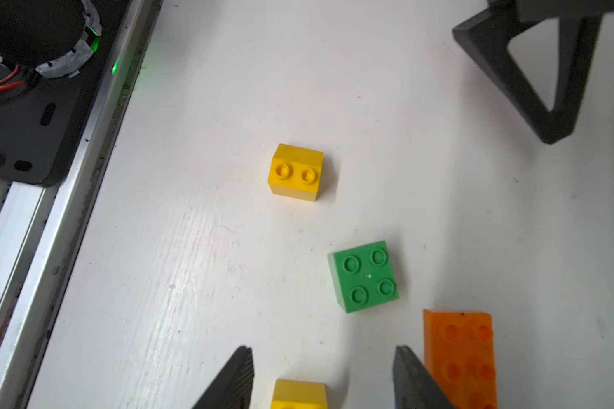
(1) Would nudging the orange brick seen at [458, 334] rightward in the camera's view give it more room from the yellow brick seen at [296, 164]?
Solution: Yes
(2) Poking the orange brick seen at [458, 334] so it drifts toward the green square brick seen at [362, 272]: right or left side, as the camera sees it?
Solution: Right
